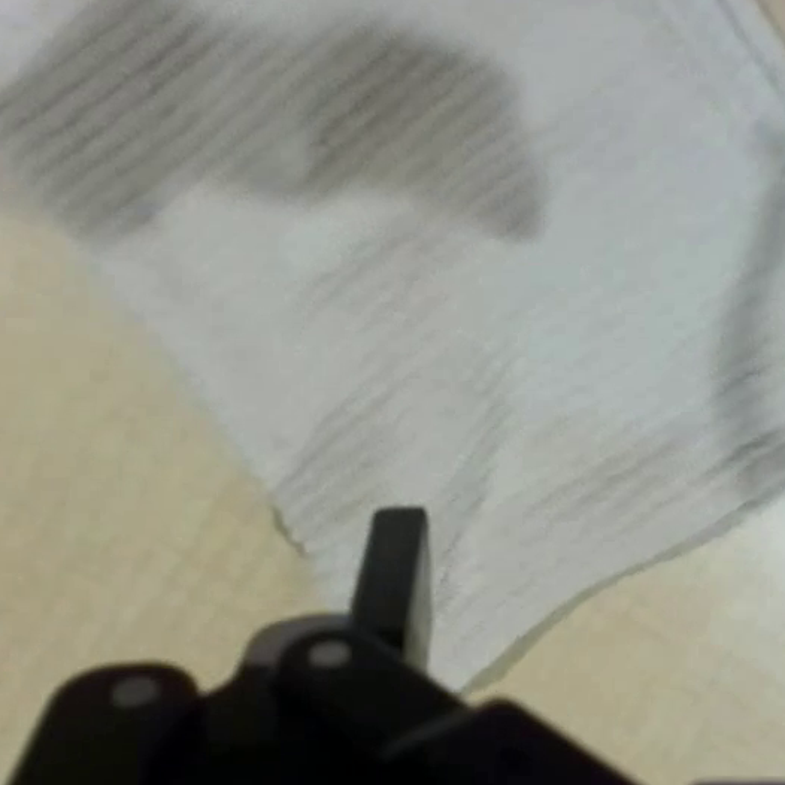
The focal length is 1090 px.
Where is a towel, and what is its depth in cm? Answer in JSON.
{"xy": [423, 141], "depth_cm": 30.6}
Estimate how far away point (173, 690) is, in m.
0.109
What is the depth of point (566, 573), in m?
0.330
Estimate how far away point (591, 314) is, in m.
0.315
